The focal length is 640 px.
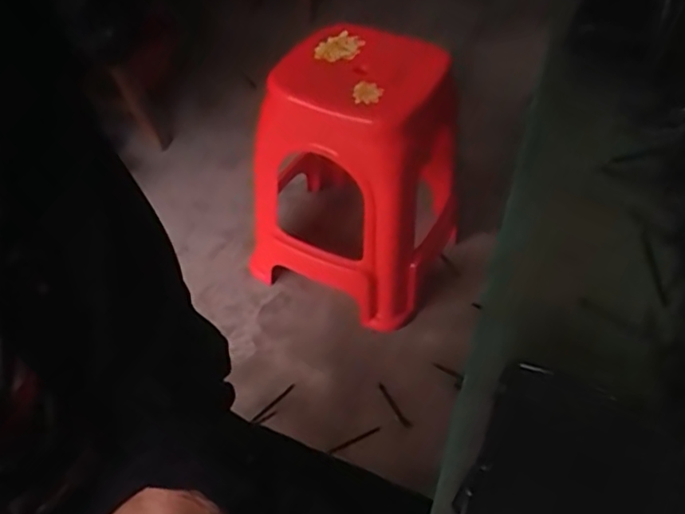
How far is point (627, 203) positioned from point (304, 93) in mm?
615

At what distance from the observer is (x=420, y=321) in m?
1.337

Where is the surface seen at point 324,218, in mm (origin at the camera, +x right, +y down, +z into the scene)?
(-46, -96, 1585)

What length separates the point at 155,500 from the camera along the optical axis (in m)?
0.322

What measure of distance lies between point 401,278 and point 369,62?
43.2 cm

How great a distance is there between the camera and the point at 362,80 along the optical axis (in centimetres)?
112.7

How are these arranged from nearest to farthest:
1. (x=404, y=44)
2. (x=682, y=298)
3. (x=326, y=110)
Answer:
(x=682, y=298) → (x=326, y=110) → (x=404, y=44)

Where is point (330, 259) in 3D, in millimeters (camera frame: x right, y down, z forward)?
(-24, 6, 1273)

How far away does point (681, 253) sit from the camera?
2.089ft

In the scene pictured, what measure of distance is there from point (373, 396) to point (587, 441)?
2.726ft

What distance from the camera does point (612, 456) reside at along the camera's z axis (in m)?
0.409

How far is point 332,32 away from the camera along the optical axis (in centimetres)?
123.2

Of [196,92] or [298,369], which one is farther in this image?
[196,92]

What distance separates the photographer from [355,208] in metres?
1.519

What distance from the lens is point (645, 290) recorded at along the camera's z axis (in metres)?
0.630

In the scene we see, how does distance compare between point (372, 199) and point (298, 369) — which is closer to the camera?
point (372, 199)

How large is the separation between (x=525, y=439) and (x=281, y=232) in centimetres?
92.5

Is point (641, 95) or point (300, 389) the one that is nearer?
point (641, 95)

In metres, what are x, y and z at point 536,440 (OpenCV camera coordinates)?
(0.129, 0.122, 0.425)

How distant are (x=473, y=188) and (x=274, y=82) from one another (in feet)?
1.926

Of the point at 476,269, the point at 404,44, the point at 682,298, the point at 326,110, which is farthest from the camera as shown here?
the point at 476,269

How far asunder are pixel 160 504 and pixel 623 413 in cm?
30.7

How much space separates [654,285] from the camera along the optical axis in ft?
2.046
